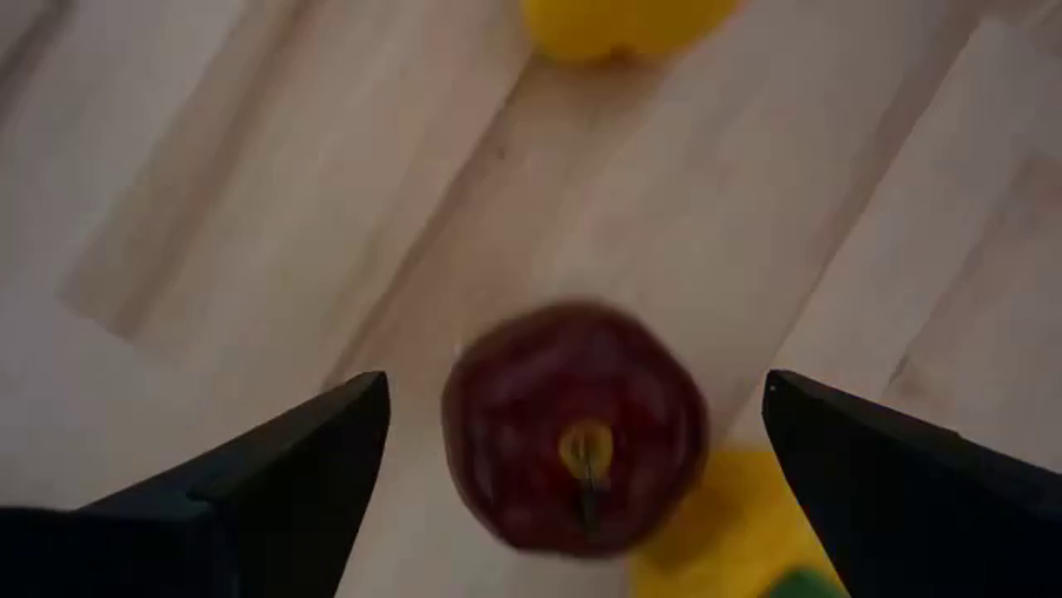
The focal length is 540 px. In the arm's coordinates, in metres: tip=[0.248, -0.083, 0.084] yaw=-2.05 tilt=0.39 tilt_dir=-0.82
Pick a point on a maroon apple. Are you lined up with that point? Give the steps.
Maroon apple: at (573, 382)
Where the gripper would land: (554, 376)
Error right in the image: about 0.005 m
Error up in the image: about -0.002 m
Image right, in the arm's axes = (cos(yaw), sin(yaw)) = (cos(-2.05), sin(-2.05)) = (-0.461, -0.887)
Image up, in the arm's axes = (-sin(yaw), cos(yaw)) = (0.887, -0.461)
Move = error right * image right + error up * image up = 0.005 * (-0.461, -0.887) + (-0.002) * (0.887, -0.461) = (-0.004, -0.004) m
Goal = tip + move = (0.248, -0.083) + (-0.004, -0.004) = (0.244, -0.087) m
Distance to move = sqrt((-0.004)^2 + (-0.004)^2) = 0.006 m
Lined up (within 0.02 m)? 0.006 < 0.02, so yes
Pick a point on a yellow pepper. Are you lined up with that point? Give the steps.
Yellow pepper: at (584, 30)
Where the gripper would land: (554, 376)
Error right in the image: about 0.011 m
Error up in the image: about 0.102 m
Image right, in the arm's axes = (cos(yaw), sin(yaw)) = (cos(-2.05), sin(-2.05)) = (-0.461, -0.887)
Image up, in the arm's axes = (-sin(yaw), cos(yaw)) = (0.887, -0.461)
Move = error right * image right + error up * image up = 0.011 * (-0.461, -0.887) + 0.102 * (0.887, -0.461) = (0.085, -0.057) m
Goal = tip + move = (0.248, -0.083) + (0.085, -0.057) = (0.333, -0.140) m
Distance to move = sqrt(0.085^2 + (-0.057)^2) = 0.102 m
Lined up (within 0.02 m)? 0.102 >= 0.02, so no
